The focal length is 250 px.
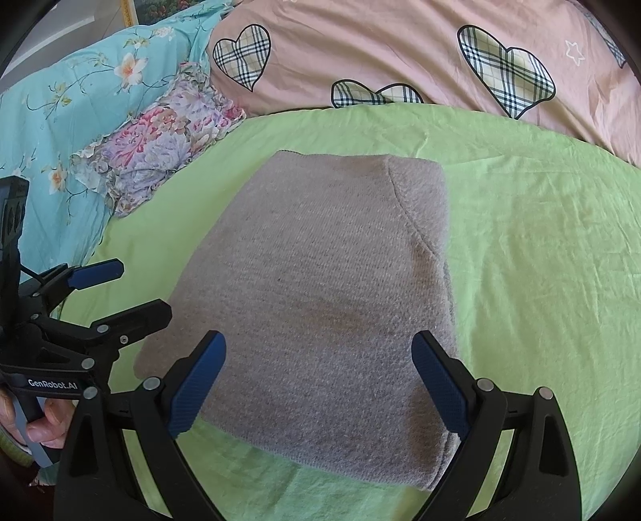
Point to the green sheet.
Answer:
(541, 249)

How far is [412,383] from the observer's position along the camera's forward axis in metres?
0.122

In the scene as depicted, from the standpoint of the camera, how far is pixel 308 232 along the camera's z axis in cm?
19.0

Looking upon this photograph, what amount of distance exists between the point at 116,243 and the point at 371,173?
1.526 ft

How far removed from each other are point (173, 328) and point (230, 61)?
657 millimetres

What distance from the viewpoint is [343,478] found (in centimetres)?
11.4

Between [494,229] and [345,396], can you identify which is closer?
[345,396]

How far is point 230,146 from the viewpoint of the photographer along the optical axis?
48.6 centimetres

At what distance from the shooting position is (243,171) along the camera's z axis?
0.391 metres

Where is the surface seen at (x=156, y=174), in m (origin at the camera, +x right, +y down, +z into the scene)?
(-0.394, -0.221, 0.478)

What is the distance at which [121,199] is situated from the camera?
0.443 meters

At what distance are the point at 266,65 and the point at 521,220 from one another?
595 mm

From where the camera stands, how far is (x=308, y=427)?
4.66 inches

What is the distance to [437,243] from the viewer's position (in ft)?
0.560

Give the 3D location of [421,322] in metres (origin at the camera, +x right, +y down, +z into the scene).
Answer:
(0.061, 0.034, 0.137)

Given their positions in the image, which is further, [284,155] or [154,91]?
[154,91]

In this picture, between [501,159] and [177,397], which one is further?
[501,159]

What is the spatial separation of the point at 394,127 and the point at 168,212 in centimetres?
43.0
